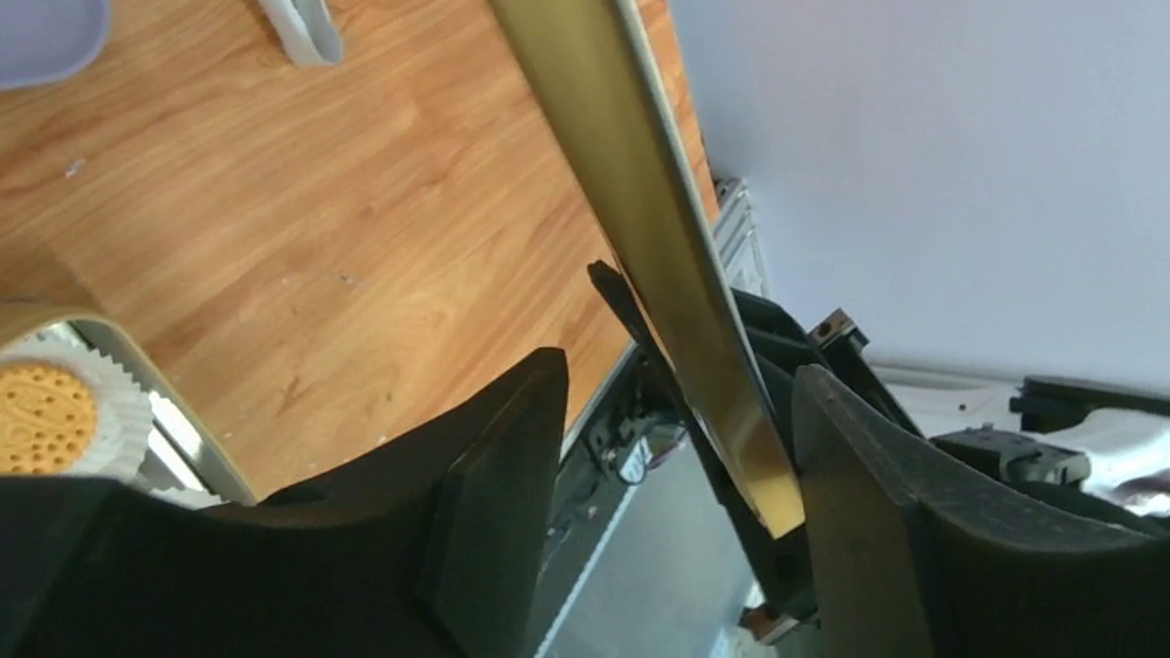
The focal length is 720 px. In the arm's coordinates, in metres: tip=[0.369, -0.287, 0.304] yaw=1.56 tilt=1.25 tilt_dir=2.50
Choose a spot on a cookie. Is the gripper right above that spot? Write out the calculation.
Cookie: at (28, 402)
Spot straight below the gripper: (68, 300)
Offset right in the picture ≈ -0.018 m
Offset up in the picture ≈ -0.038 m
Picture right, in the arm's axes = (cos(yaw), sin(yaw)) = (cos(1.56), sin(1.56)) = (0.011, 1.000)
Picture up, in the arm's axes = (-sin(yaw), cos(yaw)) = (-1.000, 0.011)
Move = offset right × picture right + offset up × picture up = -0.018 × (0.011, 1.000) + (-0.038) × (-1.000, 0.011) = (0.038, -0.018) m
New position = tip + move = (0.369, -0.287) + (0.038, -0.018) = (0.407, -0.305) m
Length of the move = √(0.038² + (-0.018)²) = 0.042 m
Lined up (within 0.02 m)? 0.042 ≥ 0.02, so no
